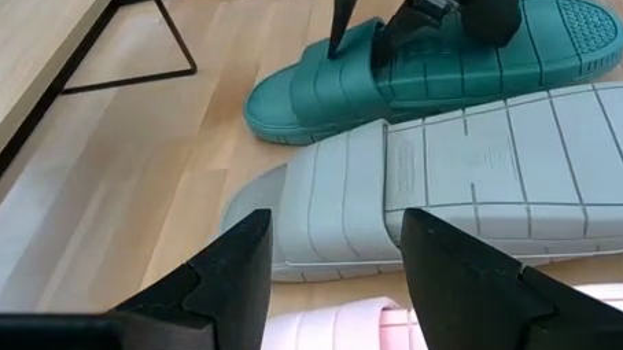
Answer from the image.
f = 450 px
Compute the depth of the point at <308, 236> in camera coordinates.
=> 28.4 centimetres.
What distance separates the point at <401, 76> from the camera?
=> 32.6 centimetres.
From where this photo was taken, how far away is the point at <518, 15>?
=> 29.6 centimetres.
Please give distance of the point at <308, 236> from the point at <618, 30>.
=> 25.7 centimetres.
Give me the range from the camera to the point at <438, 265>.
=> 7.8 centimetres.
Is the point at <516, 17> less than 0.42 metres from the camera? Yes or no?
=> Yes.
